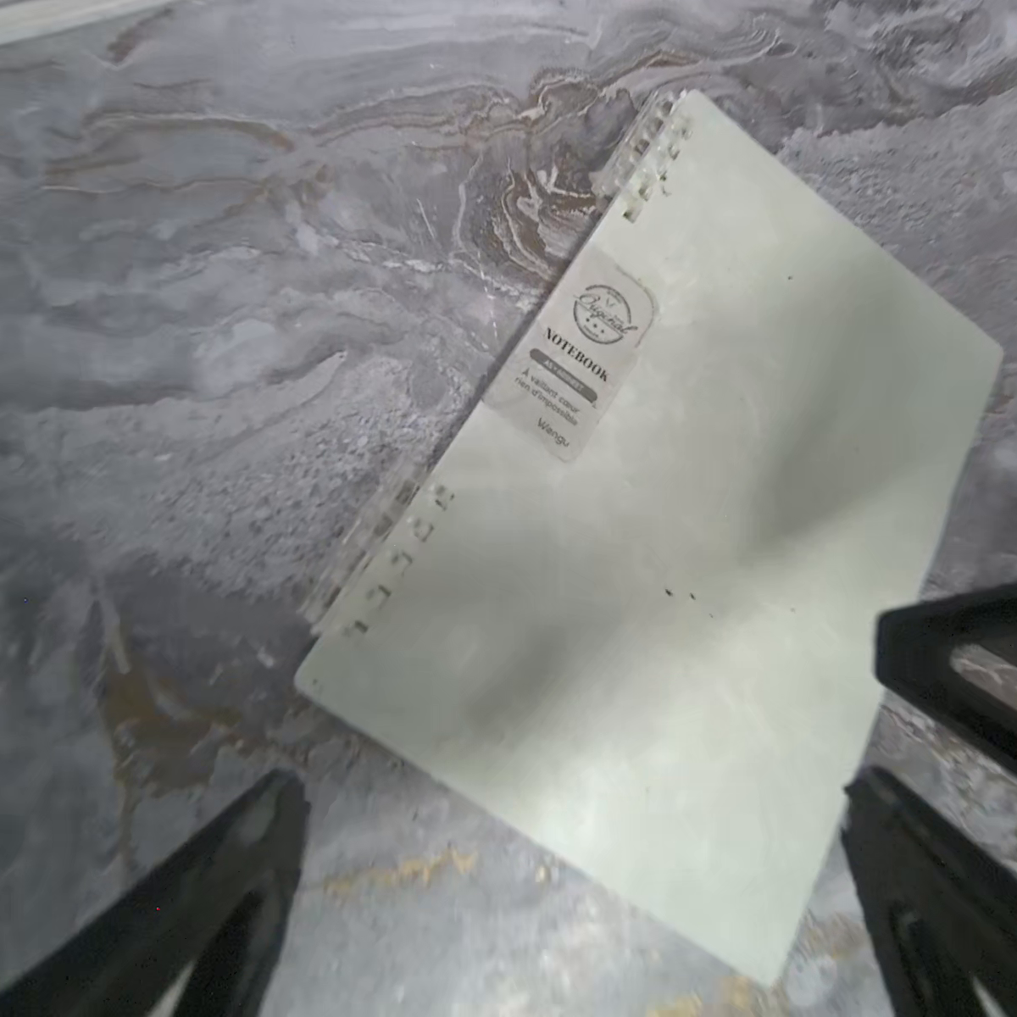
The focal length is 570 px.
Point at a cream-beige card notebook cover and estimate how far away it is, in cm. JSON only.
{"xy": [597, 633], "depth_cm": 16.3}
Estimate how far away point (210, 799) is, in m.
0.134
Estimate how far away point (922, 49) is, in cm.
24.6
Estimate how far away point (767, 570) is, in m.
0.180
